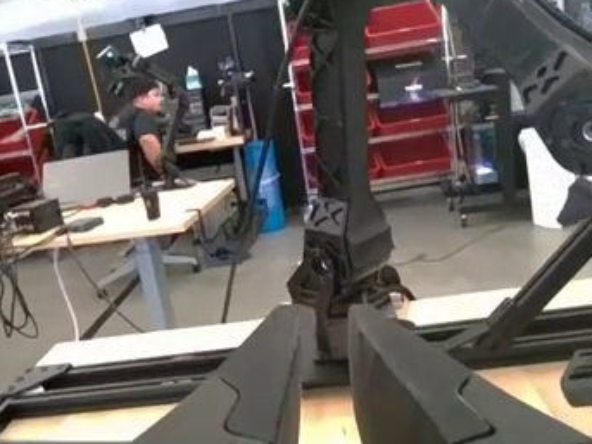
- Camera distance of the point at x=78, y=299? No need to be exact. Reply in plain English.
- Maybe 3.2 m.
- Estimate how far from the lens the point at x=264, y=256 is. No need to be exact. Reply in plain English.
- Depth: 3.5 m.
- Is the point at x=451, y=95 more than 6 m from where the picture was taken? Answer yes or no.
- no
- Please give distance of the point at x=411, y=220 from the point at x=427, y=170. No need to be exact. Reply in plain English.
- approx 0.4 m
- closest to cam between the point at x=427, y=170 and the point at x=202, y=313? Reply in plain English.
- The point at x=202, y=313 is the nearer one.
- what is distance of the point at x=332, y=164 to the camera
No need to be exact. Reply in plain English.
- The point at x=332, y=164 sits about 0.5 m away.
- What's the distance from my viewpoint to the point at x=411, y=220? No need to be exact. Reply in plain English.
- The camera is 4.0 m from the point at x=411, y=220.
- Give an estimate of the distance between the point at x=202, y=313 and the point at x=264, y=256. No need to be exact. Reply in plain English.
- Straight line: 0.8 m.
